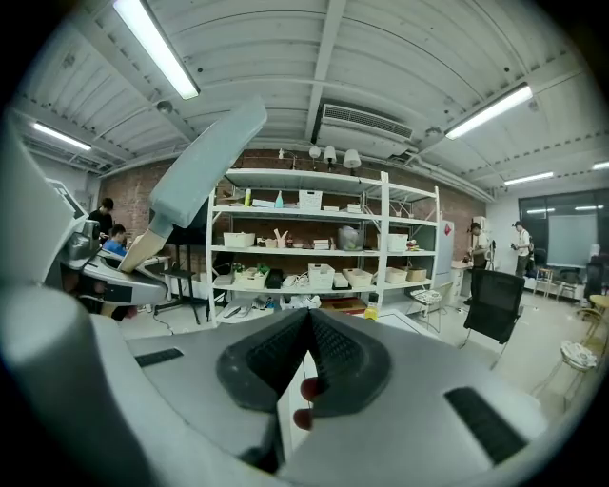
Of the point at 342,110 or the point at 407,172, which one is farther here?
the point at 407,172

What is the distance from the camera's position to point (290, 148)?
2081 millimetres

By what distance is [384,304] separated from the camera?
6.539 ft

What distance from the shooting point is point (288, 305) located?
1.450m

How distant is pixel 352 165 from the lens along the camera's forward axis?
1.659m

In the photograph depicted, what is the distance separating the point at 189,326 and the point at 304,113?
3.315 meters

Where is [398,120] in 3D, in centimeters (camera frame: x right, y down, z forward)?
(131.7, -174.8, 152.3)

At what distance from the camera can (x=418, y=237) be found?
2.114 m

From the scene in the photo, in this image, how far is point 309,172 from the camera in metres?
1.489

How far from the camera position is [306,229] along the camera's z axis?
2.172 meters

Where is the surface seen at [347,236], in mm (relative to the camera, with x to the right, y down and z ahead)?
(441, -40, 1555)

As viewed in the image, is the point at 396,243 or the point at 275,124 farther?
the point at 275,124

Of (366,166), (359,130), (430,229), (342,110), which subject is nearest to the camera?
(342,110)

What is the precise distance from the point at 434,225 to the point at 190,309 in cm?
392.1

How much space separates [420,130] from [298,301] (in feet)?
10.162

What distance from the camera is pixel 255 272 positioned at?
5.022 ft

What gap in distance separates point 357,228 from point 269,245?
55.25 inches
